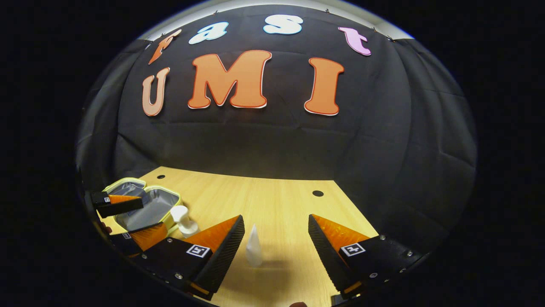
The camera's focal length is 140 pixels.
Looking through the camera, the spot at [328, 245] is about 0.078 metres away.
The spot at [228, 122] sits 0.555 metres from the camera.
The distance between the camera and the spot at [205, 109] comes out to 0.520 metres.
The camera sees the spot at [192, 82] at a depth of 0.453 metres.
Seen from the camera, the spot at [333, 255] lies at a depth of 0.065 metres.
